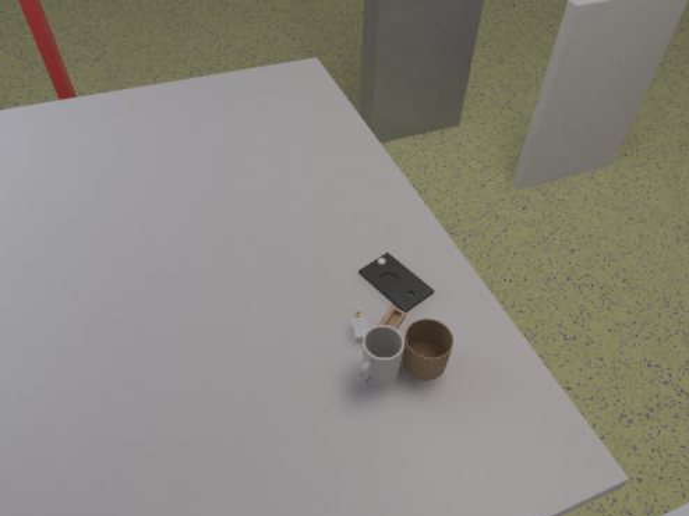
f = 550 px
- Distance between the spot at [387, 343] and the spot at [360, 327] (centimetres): 7.5 centimeters
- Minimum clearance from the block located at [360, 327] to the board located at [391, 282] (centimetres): 7.3 centimeters
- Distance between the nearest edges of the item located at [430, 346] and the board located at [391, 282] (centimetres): 7.2 centimeters
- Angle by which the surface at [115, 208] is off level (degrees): 0°
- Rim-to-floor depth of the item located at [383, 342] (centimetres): 8.6 centimeters
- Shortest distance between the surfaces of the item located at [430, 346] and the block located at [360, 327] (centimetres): 6.4 centimeters
